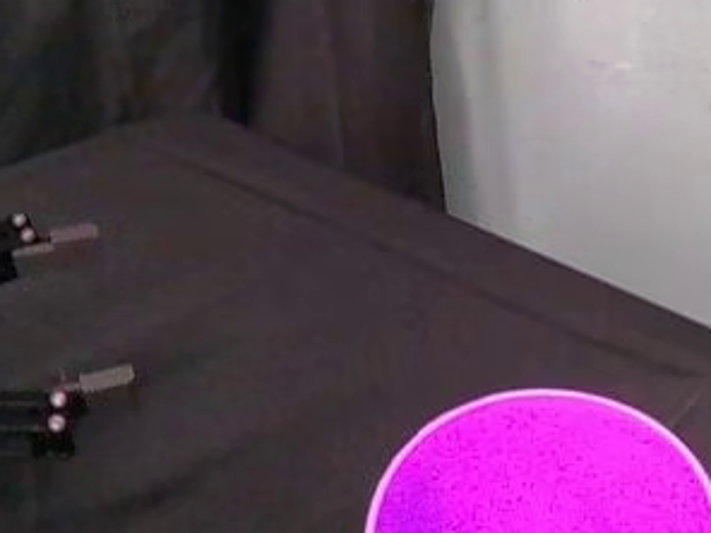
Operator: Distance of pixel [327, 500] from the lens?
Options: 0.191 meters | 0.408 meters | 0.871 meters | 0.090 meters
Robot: 0.408 meters
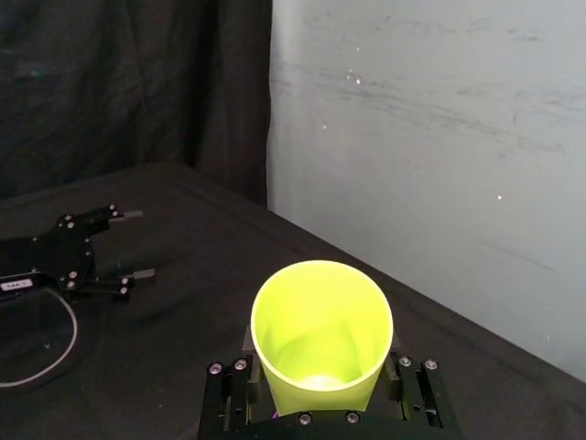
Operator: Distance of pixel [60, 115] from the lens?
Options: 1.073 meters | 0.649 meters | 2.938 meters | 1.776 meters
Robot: 0.649 meters
